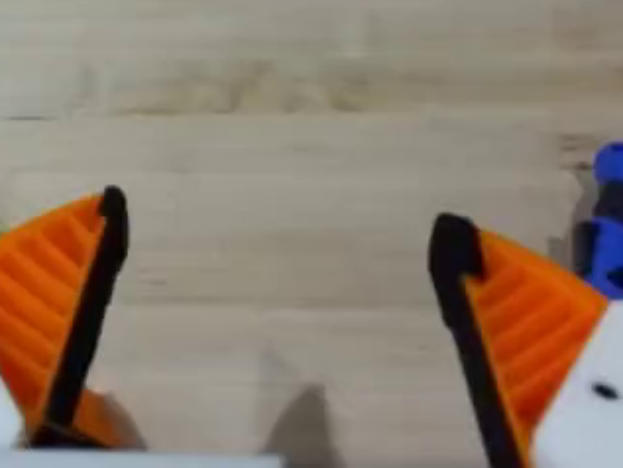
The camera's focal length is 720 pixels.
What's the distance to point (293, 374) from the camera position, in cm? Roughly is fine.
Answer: It's 40 cm away.
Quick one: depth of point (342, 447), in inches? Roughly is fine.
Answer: I'd say 15 in.
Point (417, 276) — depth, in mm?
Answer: It's roughly 418 mm from the lens.
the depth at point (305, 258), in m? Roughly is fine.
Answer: It's about 0.43 m away.
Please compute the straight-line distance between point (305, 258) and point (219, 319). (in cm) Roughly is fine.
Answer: About 6 cm apart.
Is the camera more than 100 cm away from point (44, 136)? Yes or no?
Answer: no
